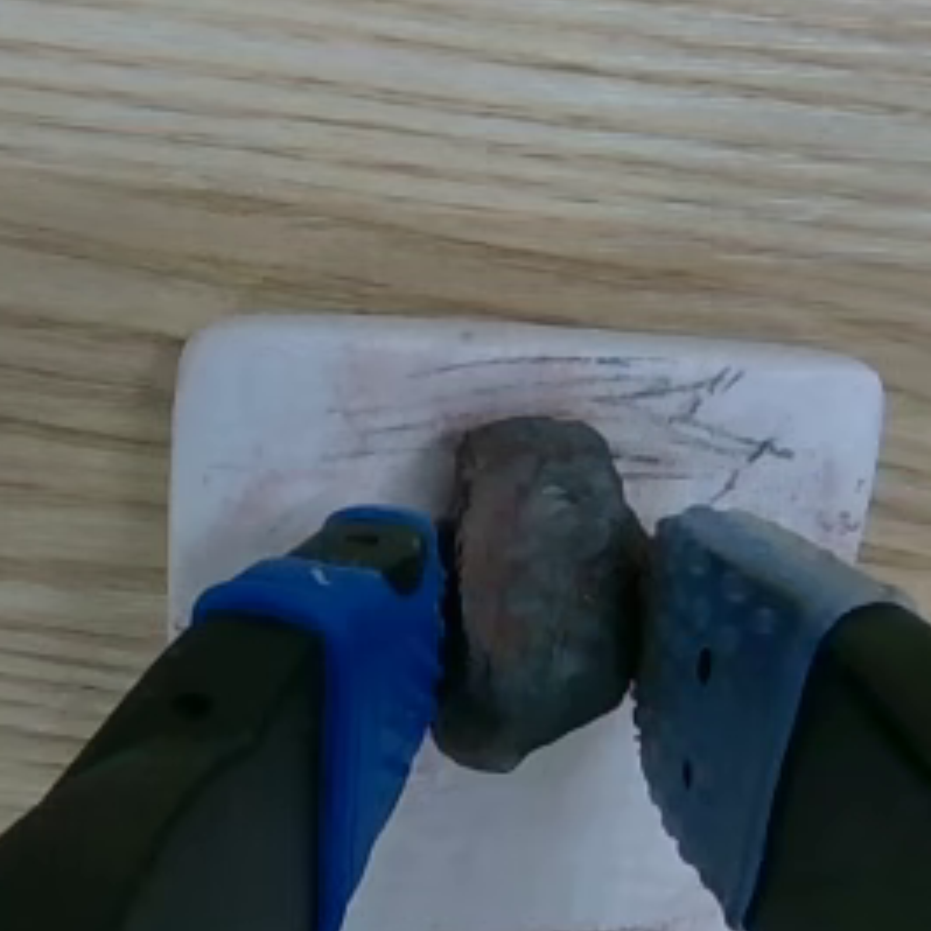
Does the mineral measure less than 0.008 meters from side to side?
(A) Yes
(B) No
B
